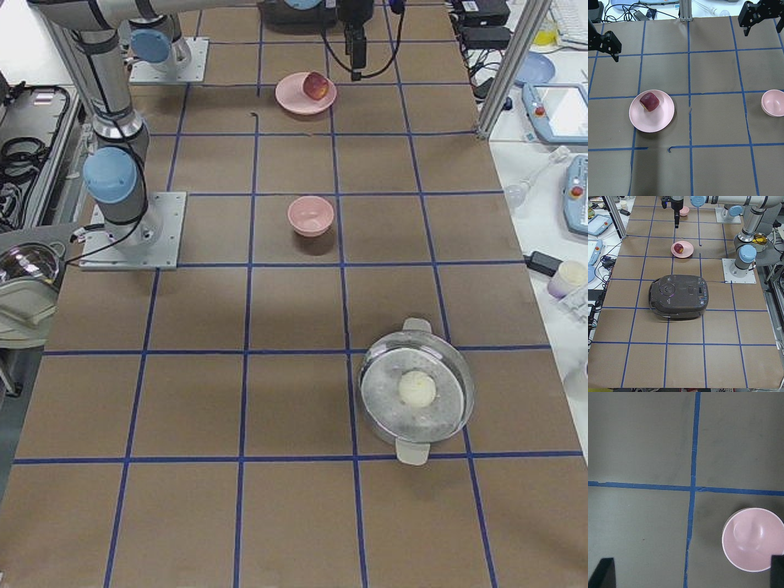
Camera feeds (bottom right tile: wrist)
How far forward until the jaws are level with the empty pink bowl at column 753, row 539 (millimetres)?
348

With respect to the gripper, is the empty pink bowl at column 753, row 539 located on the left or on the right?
right

